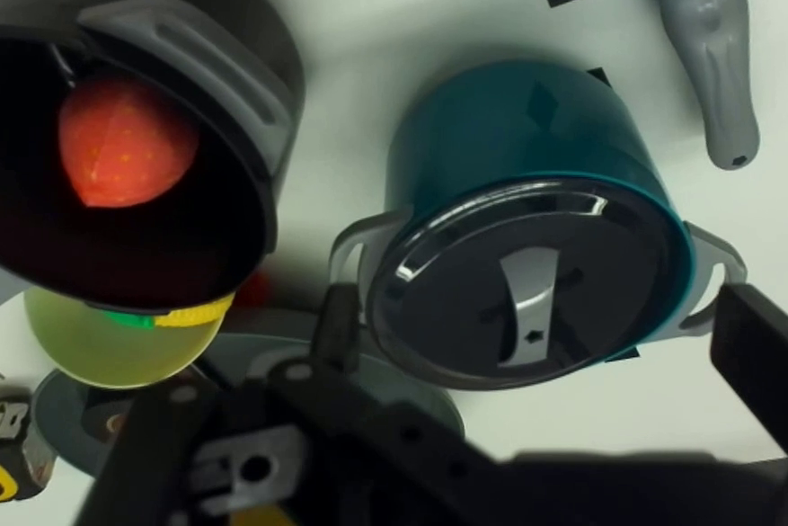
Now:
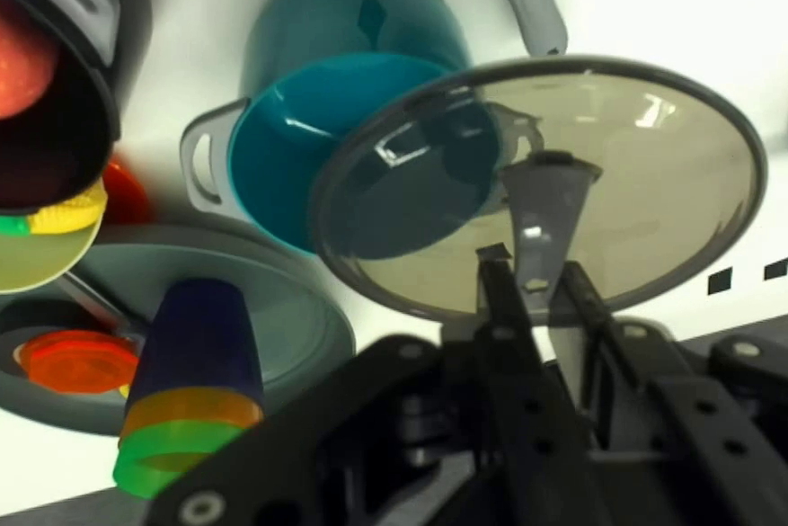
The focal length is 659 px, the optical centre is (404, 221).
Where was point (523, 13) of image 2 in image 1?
[713, 114]
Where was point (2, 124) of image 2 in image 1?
[136, 212]
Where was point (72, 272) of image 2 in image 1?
hidden
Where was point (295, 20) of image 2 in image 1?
[465, 120]
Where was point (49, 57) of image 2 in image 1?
[192, 144]
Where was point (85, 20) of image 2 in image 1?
[259, 130]
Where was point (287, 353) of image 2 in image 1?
hidden
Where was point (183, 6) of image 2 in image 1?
[331, 90]
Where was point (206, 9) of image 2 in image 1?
[354, 94]
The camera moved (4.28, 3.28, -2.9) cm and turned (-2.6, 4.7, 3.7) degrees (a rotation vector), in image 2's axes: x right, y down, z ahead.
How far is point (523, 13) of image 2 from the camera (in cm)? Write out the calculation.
In image 1: (713, 114)
Lens distortion: small
With the camera's turn undone = (713, 114) rotated by (2.6, -4.7, -3.7) degrees = (644, 70)
Parallax in x = 644 − 523 = 121 px
Pixels from centre = 644 − 404 = 240 px
Depth = (focal length × move right − pixels from centre × move ahead) / parallax = (659 × 4.28 − 240 × (-2.9)) / 121 = (2820.52 − (-696)) / 121 = 3516.52 / 121 = 29.1 cm
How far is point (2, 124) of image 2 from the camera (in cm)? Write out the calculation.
In image 1: (136, 212)
Lens distortion: small
With the camera's turn undone = (136, 212) rotated by (2.6, -4.7, -3.7) degrees = (69, 201)
Parallax in y = 201 − 124 = 77 px
Pixels from centre = 201 − 221 = -20 px
Depth = (focal length × move down − pixels from centre × move ahead) / parallax = (659 × 3.28 − (-20) × (-2.9)) / 77 = (2161.52 − 58) / 77 = 2103.52 / 77 = 27.3 cm
